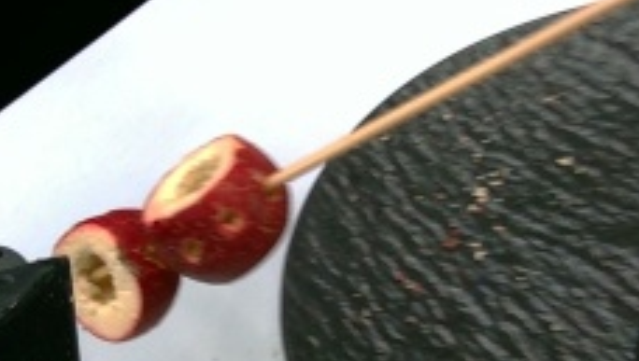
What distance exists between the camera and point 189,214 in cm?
13.5

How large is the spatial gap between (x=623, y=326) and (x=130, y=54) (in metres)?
0.355

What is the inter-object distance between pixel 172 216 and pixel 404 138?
0.390ft

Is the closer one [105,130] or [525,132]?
[525,132]

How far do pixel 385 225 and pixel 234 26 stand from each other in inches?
8.84

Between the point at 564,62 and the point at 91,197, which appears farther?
the point at 91,197

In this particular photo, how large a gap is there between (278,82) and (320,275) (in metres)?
0.155

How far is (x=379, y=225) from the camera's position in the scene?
213 millimetres

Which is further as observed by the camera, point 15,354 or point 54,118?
point 54,118

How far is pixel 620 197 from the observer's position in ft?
0.629

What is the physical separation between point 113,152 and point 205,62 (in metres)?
0.079

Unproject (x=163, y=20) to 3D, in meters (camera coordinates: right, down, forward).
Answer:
(-0.110, -0.112, 0.436)

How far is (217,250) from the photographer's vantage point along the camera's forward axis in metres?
0.136

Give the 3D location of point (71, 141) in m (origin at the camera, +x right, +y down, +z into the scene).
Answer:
(-0.153, -0.024, 0.372)

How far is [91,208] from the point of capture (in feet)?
1.044

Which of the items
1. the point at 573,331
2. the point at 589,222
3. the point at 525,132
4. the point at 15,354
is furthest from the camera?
the point at 525,132

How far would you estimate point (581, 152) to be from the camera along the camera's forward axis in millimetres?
207

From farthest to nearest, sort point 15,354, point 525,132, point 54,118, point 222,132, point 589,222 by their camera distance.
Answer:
point 54,118 > point 222,132 > point 525,132 > point 589,222 > point 15,354

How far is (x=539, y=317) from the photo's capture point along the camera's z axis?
0.573 ft

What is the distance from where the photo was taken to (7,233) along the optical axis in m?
0.331

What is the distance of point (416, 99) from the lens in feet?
0.764

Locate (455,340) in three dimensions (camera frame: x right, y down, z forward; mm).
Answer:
(40, 47, 178)
